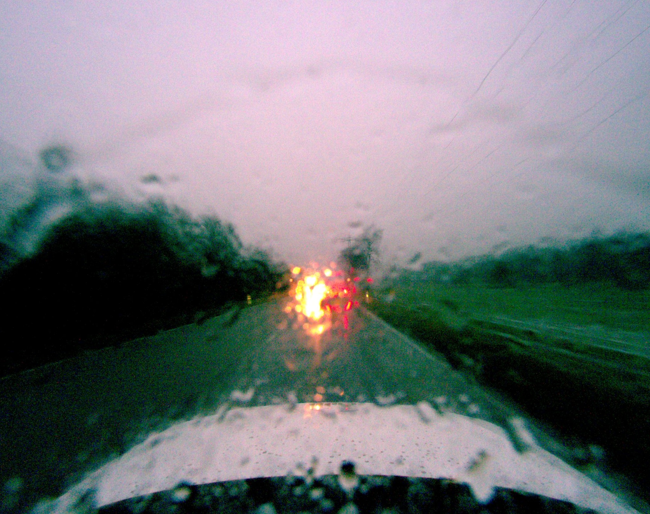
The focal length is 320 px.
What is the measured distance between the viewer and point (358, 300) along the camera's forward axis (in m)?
24.4

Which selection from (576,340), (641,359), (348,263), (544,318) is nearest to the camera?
(641,359)

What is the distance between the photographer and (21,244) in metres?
12.5

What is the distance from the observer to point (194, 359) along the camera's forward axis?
652 centimetres

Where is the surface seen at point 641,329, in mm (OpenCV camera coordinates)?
(17433, 3950, 16987)

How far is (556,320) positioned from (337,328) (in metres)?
16.4

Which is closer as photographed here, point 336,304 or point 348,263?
point 336,304

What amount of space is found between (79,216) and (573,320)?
97.6 feet

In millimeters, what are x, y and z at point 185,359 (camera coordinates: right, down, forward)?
(-2922, 2138, 6474)

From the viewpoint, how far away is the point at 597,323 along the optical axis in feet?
65.3

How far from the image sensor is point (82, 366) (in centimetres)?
593

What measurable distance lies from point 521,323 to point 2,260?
1084 inches

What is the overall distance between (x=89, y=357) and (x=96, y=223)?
9939 mm

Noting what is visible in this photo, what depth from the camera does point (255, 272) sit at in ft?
144

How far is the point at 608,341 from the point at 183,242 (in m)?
26.7

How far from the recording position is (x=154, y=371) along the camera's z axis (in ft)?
18.1

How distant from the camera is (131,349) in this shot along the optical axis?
7.63 m

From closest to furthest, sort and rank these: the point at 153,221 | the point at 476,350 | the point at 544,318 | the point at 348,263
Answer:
the point at 476,350
the point at 153,221
the point at 544,318
the point at 348,263

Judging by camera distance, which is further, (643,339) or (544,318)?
(544,318)

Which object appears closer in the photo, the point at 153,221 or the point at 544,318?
the point at 153,221

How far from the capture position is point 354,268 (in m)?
57.3

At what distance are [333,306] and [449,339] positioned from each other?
12.5 metres

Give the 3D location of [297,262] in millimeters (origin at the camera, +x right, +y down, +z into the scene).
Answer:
(-4988, 1098, 57848)
